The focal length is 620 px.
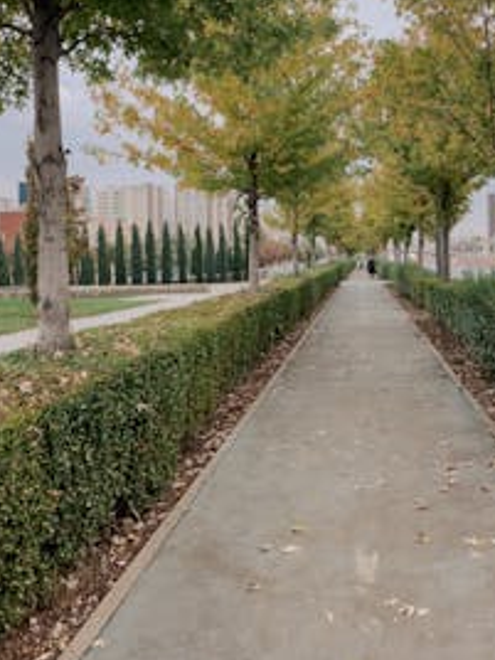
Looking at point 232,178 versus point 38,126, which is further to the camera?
point 232,178

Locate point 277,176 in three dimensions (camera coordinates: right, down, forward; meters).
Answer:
(0.77, -3.47, 13.39)

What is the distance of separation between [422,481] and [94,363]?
2.94m

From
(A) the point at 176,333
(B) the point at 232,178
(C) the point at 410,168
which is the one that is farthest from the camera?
(C) the point at 410,168

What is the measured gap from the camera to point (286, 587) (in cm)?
409

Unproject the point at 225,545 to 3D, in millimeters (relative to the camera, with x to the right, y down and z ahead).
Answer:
(-78, 1472, 4741)

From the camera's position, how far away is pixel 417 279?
20151mm

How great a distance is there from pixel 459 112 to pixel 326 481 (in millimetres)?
7239

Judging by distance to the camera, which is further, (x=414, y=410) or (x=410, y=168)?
(x=410, y=168)

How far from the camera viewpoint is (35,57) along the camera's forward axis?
215 inches

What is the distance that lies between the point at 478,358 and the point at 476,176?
298 inches

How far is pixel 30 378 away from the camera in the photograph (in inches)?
184

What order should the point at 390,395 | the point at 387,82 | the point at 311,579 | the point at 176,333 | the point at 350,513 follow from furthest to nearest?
the point at 387,82 > the point at 390,395 > the point at 176,333 > the point at 350,513 > the point at 311,579

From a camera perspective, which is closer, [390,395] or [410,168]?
[390,395]

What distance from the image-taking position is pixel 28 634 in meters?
3.94

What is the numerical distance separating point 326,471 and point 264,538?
134 cm

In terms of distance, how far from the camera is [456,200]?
1818cm

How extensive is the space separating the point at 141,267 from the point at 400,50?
113 feet

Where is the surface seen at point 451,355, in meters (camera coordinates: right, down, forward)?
(3.82, 0.42, 10.97)

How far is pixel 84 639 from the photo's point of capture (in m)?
3.77

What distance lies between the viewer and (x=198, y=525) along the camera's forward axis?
5092mm

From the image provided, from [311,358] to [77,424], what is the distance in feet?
25.4

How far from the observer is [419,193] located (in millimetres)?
18730
